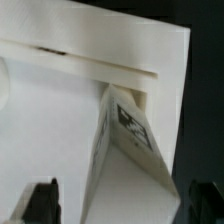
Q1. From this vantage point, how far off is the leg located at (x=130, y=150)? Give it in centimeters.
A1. 6.3 cm

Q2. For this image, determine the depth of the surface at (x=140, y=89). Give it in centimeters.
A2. 11.8 cm

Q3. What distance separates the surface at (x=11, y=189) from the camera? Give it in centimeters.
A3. 15.8 cm

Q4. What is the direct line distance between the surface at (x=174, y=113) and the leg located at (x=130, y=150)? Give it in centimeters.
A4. 7.1 cm

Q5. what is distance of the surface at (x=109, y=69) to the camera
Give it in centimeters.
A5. 11.6 cm

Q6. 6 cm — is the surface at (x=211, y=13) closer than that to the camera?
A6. No

